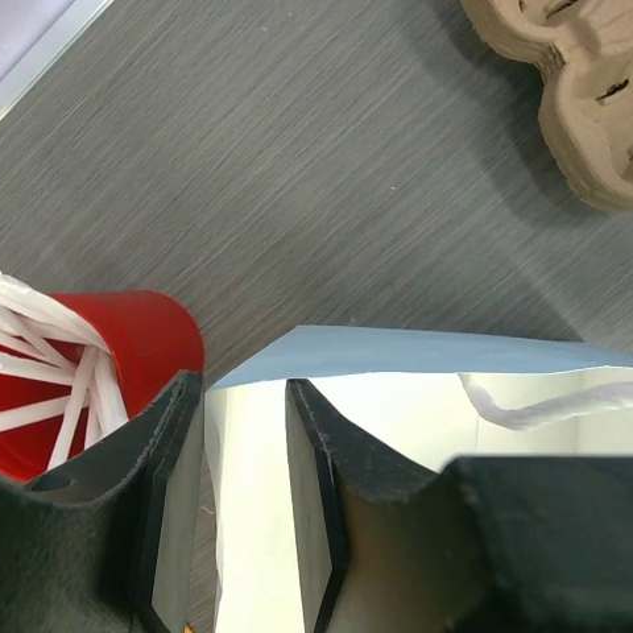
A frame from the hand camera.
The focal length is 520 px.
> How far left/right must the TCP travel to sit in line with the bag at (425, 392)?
5.2 inches to the right.
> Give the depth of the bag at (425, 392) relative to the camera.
15.1 inches.
